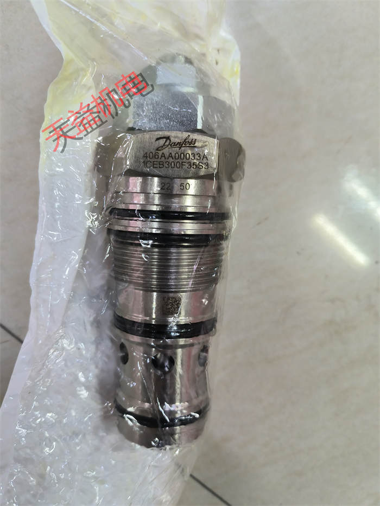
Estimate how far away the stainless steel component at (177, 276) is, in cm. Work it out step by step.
Opposite edges: (192, 64), (135, 444)
Actual size: about 13.6 cm
Size in pixels = sqrt((192 - 135)^2 + (444 - 64)^2) = 384 px
Focal length: about 390 px
Depth = focal length * actual size / size in pixels = 390 * 13.6 / 384 = 13.8 cm
